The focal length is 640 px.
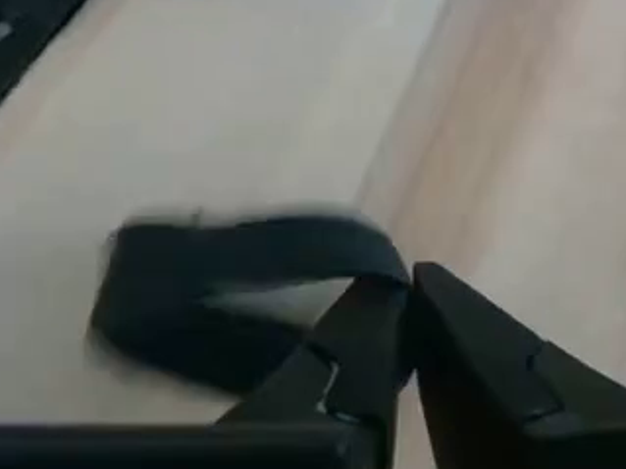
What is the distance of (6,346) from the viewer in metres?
0.115

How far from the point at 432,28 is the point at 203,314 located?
81 millimetres

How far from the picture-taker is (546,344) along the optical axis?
2.91 inches

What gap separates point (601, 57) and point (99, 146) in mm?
115

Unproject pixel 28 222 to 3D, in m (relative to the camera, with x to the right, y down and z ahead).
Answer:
(-0.051, -0.002, 0.120)

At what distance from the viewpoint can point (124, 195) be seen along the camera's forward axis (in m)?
0.124

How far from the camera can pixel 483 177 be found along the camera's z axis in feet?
0.442

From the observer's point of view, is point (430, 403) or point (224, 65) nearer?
point (430, 403)

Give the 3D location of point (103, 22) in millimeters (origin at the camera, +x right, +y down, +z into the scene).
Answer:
(-43, -44, 131)

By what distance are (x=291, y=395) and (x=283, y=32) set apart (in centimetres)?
9.3

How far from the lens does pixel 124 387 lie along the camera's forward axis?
0.116m

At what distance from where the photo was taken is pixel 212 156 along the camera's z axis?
0.419 feet

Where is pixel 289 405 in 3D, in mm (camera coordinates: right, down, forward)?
(-2, 16, 62)

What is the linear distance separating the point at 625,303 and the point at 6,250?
122 millimetres

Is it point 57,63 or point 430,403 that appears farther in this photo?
point 57,63

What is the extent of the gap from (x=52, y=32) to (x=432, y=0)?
8.2cm

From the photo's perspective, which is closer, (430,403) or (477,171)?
(430,403)

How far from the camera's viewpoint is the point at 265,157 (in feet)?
0.424

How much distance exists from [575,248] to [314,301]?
0.191ft

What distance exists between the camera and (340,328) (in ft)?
0.260

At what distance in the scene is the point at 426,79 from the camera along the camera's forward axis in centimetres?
13.8
